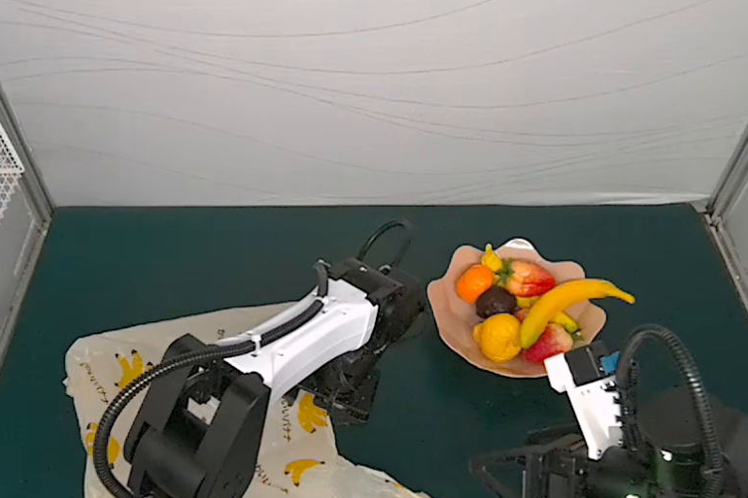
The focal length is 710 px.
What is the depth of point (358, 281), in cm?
71.6
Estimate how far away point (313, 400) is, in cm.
85.2
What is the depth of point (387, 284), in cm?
72.4
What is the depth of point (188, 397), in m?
0.60
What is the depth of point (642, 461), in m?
0.57
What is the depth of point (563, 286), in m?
1.03
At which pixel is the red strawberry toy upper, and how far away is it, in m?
(527, 279), 1.041 m
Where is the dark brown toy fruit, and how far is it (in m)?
(497, 300), 1.055 m
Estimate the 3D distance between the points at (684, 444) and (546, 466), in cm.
11.9
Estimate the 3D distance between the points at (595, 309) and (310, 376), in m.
0.57
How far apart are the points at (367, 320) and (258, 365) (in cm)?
14.6
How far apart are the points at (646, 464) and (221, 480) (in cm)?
33.5
